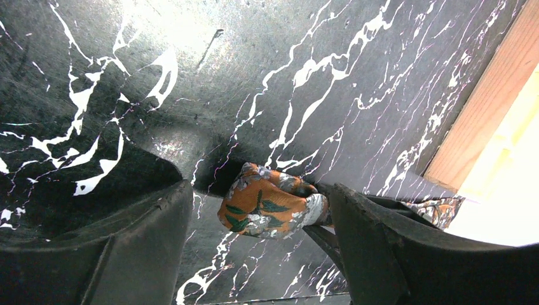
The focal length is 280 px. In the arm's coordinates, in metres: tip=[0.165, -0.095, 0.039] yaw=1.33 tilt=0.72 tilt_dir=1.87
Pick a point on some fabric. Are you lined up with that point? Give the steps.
Fabric: at (272, 204)
Going straight down, the gripper lands at: (251, 180)
Error right in the picture ≈ 0.006 m
Error up in the picture ≈ -0.012 m
Picture right, in the arm's axes = (cos(yaw), sin(yaw)) = (cos(1.33), sin(1.33)) = (0.238, 0.971)
Picture up, in the arm's axes = (-sin(yaw), cos(yaw)) = (-0.971, 0.238)
Move = error right · picture right + error up · picture up = 0.006 · (0.238, 0.971) + (-0.012) · (-0.971, 0.238) = (0.013, 0.003) m
Goal = tip + move = (0.165, -0.095) + (0.013, 0.003) = (0.178, -0.092) m
Length of the move = √(0.013² + 0.003²) = 0.013 m
Lined up (within 0.02 m)? 0.013 < 0.02, so yes
